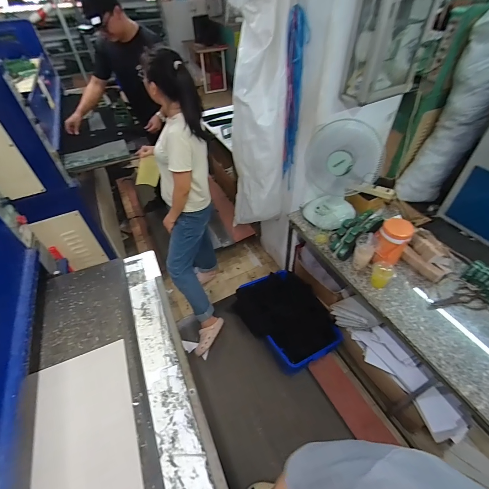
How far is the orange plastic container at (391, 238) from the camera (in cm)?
123.6
